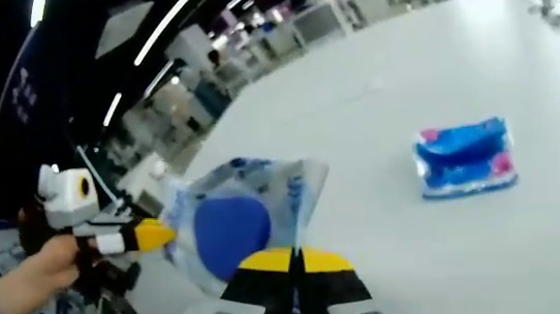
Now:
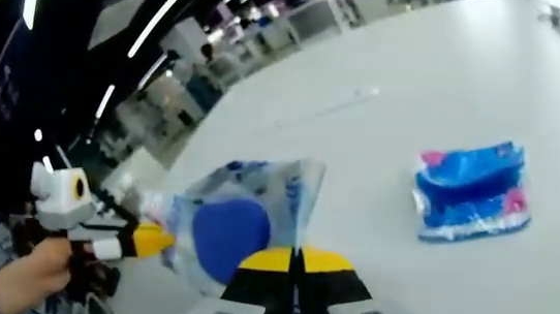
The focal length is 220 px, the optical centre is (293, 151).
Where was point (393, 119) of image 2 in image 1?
[395, 107]
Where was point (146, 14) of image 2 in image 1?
[151, 23]
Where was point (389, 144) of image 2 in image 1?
[392, 127]
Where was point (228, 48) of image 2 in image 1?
[234, 53]
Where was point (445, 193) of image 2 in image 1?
[443, 160]
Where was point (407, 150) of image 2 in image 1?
[408, 130]
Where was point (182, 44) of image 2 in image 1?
[188, 52]
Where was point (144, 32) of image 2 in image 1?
[149, 40]
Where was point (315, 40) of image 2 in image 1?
[320, 43]
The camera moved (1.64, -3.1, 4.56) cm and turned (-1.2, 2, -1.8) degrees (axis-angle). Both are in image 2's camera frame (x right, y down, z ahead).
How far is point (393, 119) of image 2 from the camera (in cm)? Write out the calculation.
Same point in image 1: (395, 107)
Lens distortion: too large to triangulate
Estimated depth: about 32.3 cm
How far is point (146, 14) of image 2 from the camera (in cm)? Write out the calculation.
Same point in image 1: (151, 23)
Lens distortion: too large to triangulate
Estimated depth: about 289.3 cm
